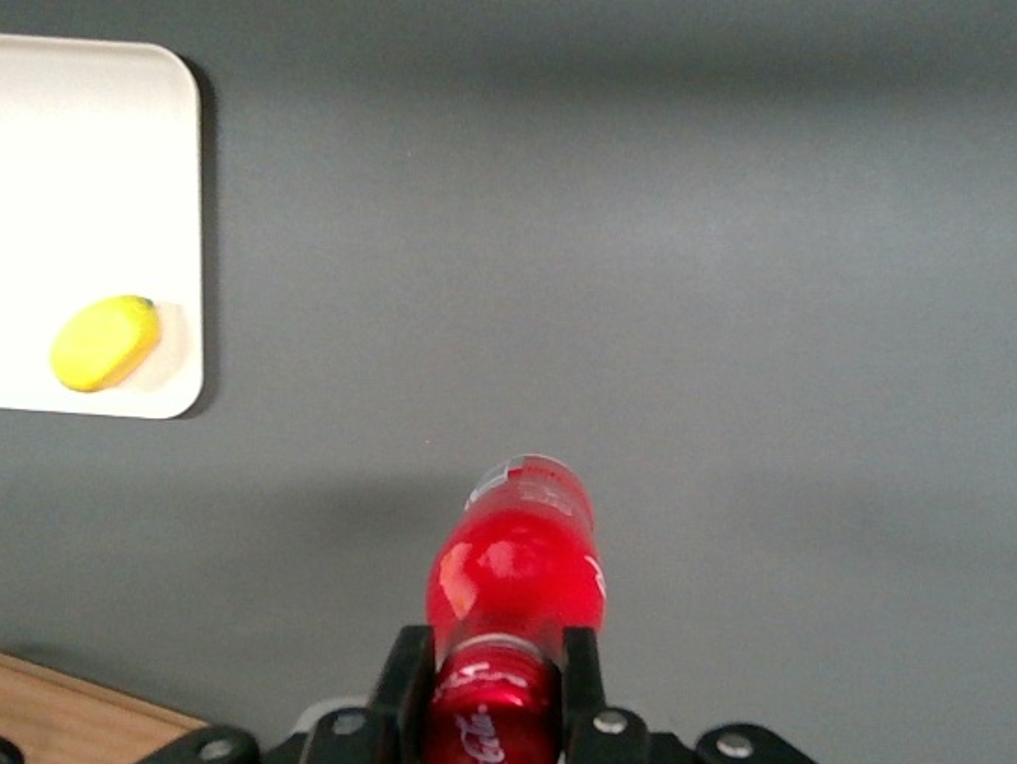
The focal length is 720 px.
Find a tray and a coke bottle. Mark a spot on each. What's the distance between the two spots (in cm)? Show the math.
Tray: pixel (21, 139), depth ≈ 51.5 cm
Coke bottle: pixel (514, 565), depth ≈ 17.8 cm
Offset in the image plane ≈ 43.7 cm
Depth offset = 51.5 - 17.8 = 33.7 cm
Straight-line distance = √(offset in the image plane² + depth offset²) = √(43.7² + 33.7²) = 55.2 cm
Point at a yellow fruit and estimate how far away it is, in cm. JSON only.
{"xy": [105, 340], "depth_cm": 49.4}
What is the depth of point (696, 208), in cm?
51.7
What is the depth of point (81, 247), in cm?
52.7
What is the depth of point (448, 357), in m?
0.537
